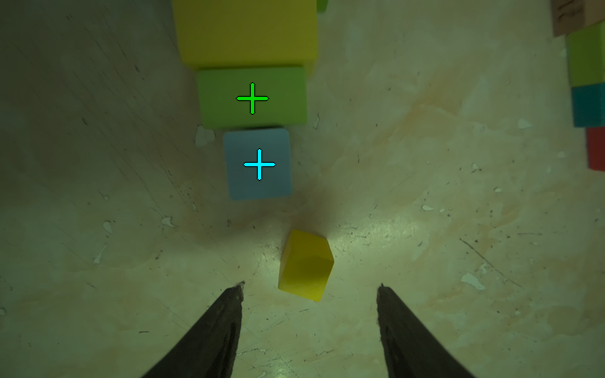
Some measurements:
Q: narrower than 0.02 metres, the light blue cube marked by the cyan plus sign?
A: no
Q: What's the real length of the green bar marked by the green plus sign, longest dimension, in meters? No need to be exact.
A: around 0.05 metres
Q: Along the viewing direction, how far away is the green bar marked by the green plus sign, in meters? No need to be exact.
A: around 0.10 metres
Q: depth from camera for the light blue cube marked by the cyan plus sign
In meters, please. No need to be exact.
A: around 0.10 metres
